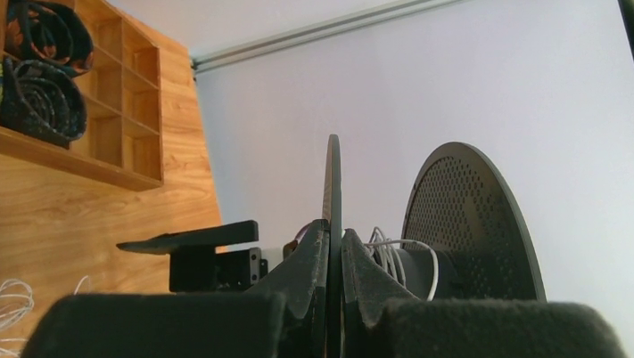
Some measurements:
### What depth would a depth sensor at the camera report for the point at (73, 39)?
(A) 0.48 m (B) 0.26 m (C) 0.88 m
(A)

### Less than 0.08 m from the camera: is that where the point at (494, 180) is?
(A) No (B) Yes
(A)

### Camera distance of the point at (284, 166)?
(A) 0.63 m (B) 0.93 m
(B)

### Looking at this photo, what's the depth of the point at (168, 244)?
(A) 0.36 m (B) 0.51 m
(A)

